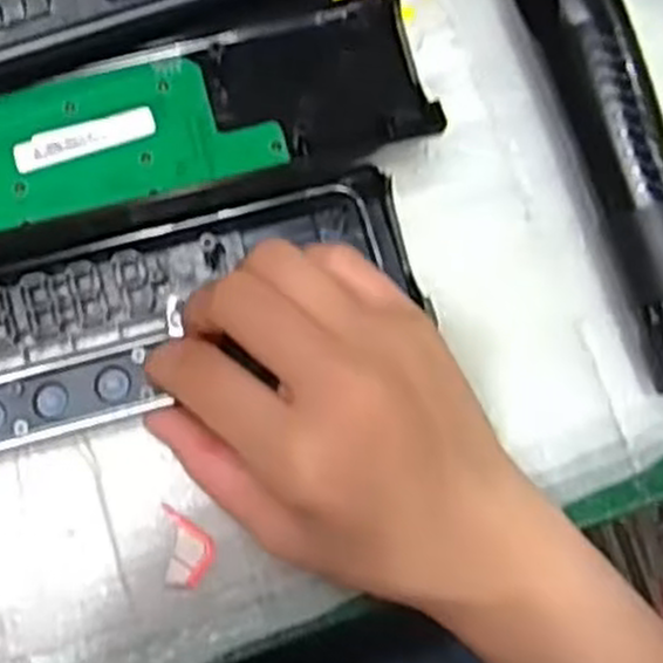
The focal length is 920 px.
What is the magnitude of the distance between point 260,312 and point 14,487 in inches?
4.48

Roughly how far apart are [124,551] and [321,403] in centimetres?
10.1

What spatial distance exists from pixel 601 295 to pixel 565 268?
1.6cm

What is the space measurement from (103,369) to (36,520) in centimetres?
5.4

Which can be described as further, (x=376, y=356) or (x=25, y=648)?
(x=25, y=648)

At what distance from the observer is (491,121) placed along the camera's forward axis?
35.9cm

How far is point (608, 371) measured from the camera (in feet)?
1.15

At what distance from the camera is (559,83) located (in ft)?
1.13

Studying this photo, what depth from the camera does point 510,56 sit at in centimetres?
36.1

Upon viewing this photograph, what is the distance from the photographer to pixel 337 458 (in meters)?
0.27

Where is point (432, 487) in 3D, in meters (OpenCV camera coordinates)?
(0.029, 0.044, 0.288)

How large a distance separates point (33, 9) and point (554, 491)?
0.802 feet

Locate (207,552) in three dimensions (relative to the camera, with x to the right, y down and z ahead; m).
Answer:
(-0.042, 0.072, 0.326)

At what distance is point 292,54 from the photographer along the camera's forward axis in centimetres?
33.2

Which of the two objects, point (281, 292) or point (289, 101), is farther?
point (289, 101)

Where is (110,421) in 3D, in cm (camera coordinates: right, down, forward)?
(-7.7, 3.0, 32.6)

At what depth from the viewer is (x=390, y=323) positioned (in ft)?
0.96

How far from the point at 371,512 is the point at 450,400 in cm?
4.4

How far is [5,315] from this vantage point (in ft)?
1.07

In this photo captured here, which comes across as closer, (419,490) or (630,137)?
(419,490)

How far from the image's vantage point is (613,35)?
13.23 inches
